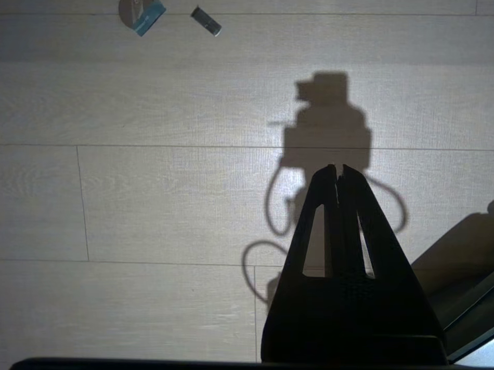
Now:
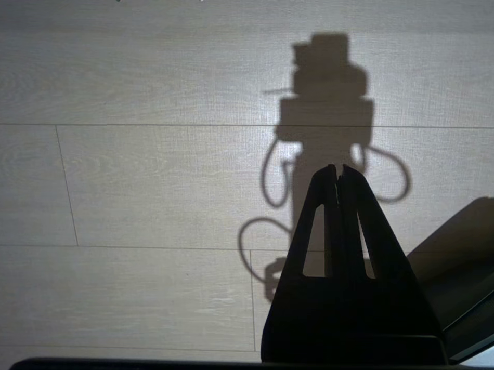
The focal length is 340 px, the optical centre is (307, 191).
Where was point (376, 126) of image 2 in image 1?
[374, 148]
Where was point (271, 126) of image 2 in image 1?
[276, 147]
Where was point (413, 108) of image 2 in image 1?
[408, 131]
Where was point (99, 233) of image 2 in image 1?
[110, 248]
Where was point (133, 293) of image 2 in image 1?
[139, 309]
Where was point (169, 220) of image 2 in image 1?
[178, 236]
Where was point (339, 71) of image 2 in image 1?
[338, 98]
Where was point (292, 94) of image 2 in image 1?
[296, 123]
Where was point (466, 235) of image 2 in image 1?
[462, 252]
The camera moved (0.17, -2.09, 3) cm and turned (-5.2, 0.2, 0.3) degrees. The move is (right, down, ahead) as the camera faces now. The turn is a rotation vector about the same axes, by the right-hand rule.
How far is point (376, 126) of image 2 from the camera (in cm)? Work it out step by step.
Match in image 1: (374, 148)
Lens distortion: small
With the camera's turn undone = (374, 148) rotated by (5.2, -0.2, -0.3) degrees = (374, 116)
Shift in y = 116 - 126 = -10 px
Pixels from centre = 116 - 191 = -75 px
Depth = (focal length * move down - pixels from centre * move ahead) / shift = (340 * (-2.09) - (-75) * 3) / (-10) = (-710.6 - (-225)) / (-10) = -485.6 / (-10) = 48.6 cm
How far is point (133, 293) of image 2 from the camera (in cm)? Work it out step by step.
Match in image 1: (139, 309)
Lens distortion: small
With the camera's turn undone = (139, 309) rotated by (5.2, -0.2, -0.3) degrees = (143, 276)
Shift in y = 276 - 293 = -17 px
Pixels from centre = 276 - 191 = 85 px
Depth = (focal length * move down - pixels from centre * move ahead) / shift = (340 * (-2.09) - 85 * 3) / (-17) = (-710.6 - 255) / (-17) = -965.6 / (-17) = 56.8 cm
